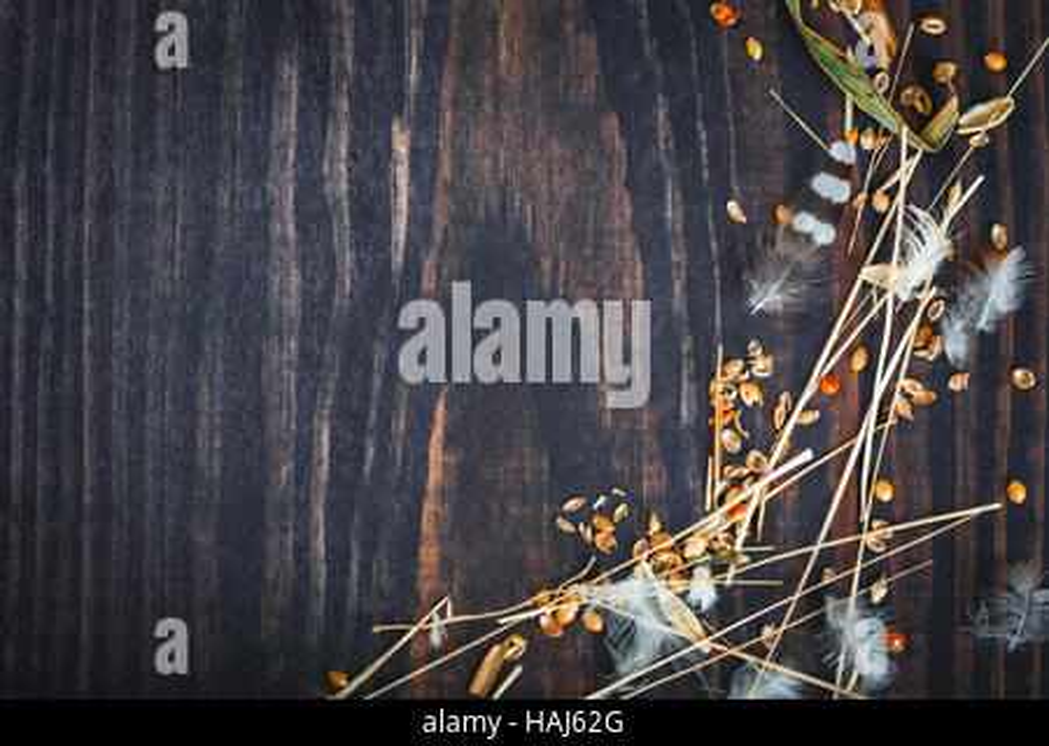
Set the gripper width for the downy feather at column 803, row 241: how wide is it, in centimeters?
My estimate is 1.1 cm.

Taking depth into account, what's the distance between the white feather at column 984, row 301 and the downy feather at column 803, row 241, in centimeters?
3.6 cm

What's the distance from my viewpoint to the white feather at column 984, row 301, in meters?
Somewhere near 0.193 m.

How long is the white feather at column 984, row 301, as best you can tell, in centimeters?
Roughly 2.4 cm at its longest.

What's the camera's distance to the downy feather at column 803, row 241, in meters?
Maybe 0.192 m.

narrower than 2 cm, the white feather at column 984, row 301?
Yes.

